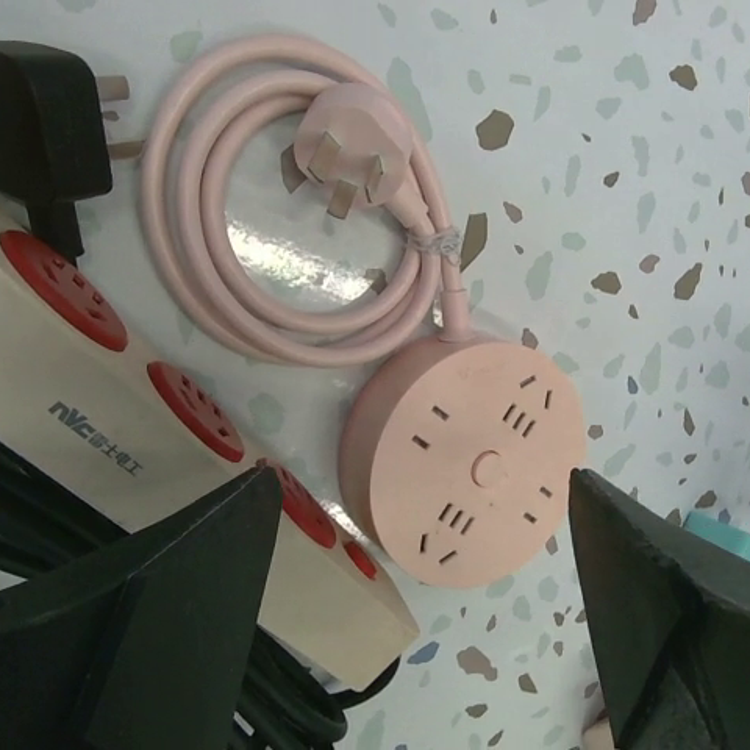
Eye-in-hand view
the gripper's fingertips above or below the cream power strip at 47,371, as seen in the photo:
below
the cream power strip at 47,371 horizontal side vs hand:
left
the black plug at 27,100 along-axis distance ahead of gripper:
6.3 cm
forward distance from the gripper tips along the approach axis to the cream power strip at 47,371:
1.2 cm
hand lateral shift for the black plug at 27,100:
left 9.2 cm
